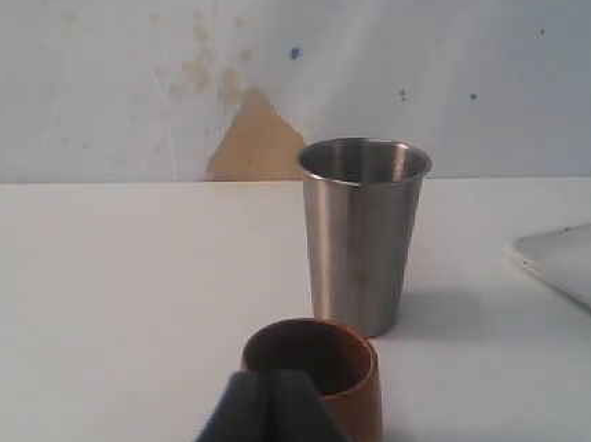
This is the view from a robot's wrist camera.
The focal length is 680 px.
1. What distance separates the spot at (39, 48) from the camera in centimeters? Just the number.
67.7
2. What distance separates the spot at (499, 277) from the camera in centimeters? Just the number.
56.6
3. What distance separates the spot at (361, 230) from the camera in centimeters? Just the number.
43.9
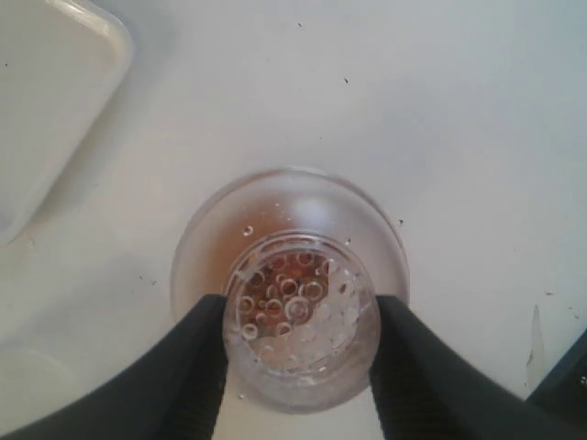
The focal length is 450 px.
4. What distance separates the spot at (260, 139) from the camera in centimeters? Just the number.
33.0
5. What distance separates the spot at (398, 414) from the camera in centimeters? Just the number.
6.6
6. What distance separates the spot at (420, 90) from the camera in centimeters? Just the number.
36.2
